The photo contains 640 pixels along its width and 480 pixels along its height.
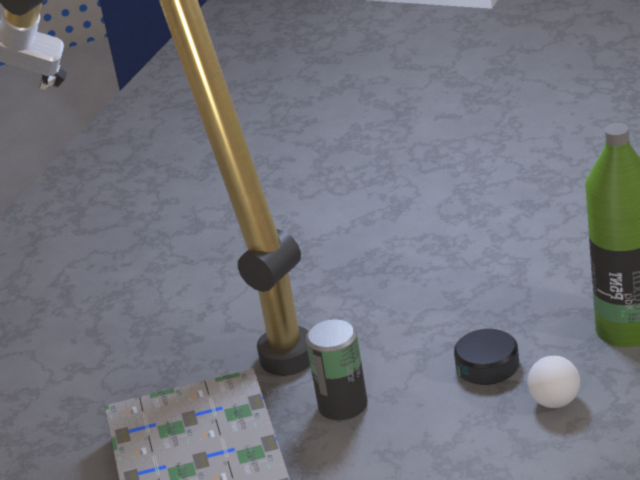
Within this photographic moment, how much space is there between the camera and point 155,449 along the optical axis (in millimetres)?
2333

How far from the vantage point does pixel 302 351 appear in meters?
2.504

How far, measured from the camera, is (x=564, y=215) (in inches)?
108.22

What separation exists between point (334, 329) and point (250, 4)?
1.250 m

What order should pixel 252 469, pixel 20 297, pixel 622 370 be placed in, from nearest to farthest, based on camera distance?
pixel 252 469 → pixel 622 370 → pixel 20 297

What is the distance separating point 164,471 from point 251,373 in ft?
0.680

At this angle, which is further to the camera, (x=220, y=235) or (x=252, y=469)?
(x=220, y=235)

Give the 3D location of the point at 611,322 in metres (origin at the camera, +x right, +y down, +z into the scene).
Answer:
(0.385, 0.109, 2.453)

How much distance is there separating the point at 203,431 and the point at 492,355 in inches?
15.49

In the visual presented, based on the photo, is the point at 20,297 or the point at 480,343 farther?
the point at 20,297

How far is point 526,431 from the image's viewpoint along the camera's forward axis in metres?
2.351

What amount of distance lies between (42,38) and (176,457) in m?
0.598

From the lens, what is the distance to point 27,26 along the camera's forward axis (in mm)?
2416

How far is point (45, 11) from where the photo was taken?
483.6cm

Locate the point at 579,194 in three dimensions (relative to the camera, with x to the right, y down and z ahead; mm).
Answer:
(390, -68, 2790)

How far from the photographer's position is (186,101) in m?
3.207

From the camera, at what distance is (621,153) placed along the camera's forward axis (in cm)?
233.3

